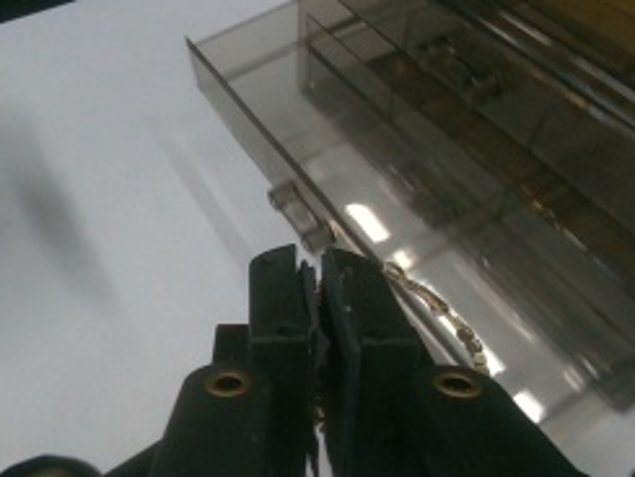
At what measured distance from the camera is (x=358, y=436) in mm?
79

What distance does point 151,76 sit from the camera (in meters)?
0.355

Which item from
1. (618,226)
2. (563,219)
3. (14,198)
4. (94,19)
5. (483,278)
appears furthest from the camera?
(94,19)

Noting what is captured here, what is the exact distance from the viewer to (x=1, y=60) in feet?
1.197

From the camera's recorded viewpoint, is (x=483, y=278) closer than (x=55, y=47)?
Yes

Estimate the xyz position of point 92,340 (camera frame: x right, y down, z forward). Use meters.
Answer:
(-0.100, 0.046, 0.240)

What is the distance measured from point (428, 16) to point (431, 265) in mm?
108

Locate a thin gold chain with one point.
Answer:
(436, 309)

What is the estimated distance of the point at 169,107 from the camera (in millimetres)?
337

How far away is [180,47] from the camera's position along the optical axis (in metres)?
0.375

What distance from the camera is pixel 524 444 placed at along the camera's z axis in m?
0.063

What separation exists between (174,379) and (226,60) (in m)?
0.162

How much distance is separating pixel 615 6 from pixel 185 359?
25.6 centimetres

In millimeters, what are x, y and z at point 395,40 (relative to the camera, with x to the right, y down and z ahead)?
(32, -84, 249)

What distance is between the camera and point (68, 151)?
0.312 metres

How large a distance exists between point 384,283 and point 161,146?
0.817 feet

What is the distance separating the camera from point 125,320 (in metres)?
0.246

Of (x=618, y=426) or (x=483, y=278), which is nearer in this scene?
(x=618, y=426)
